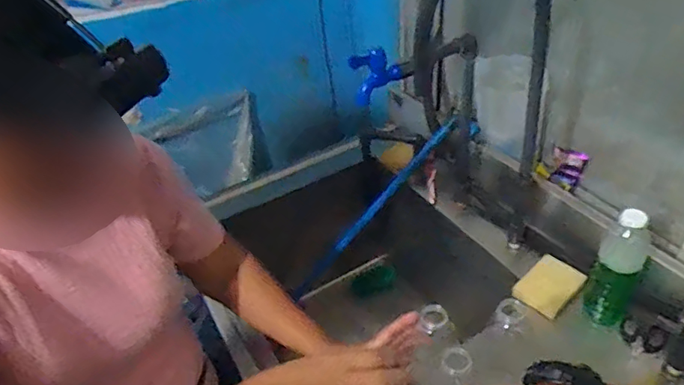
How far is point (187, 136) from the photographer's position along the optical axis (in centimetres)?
120.1

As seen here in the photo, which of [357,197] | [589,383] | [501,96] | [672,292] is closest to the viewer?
[589,383]

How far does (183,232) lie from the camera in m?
0.693

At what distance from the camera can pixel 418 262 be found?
4.677 ft

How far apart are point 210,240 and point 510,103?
23.89 inches

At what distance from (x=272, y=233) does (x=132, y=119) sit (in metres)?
0.374

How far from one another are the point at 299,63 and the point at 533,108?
0.625 m

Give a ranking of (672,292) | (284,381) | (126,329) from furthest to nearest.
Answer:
(672,292) → (126,329) → (284,381)

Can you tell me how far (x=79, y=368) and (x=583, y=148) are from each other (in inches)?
34.93

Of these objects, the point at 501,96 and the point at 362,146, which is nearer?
the point at 501,96

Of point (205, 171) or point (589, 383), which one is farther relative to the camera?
point (205, 171)

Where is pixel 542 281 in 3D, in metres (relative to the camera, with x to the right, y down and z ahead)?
(0.329, 0.145, 0.801)

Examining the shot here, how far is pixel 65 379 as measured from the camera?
21.24 inches

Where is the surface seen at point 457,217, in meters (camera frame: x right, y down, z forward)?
(0.240, 0.052, 1.022)

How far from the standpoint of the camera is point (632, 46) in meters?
0.772

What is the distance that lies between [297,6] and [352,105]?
10.65 inches

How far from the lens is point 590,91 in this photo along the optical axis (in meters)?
0.870

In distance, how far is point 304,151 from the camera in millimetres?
1273

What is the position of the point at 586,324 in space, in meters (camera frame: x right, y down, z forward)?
(0.394, 0.213, 0.789)

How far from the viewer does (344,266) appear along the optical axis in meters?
1.358

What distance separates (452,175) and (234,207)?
0.461m

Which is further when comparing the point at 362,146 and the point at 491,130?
the point at 362,146

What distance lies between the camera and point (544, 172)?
1.032m
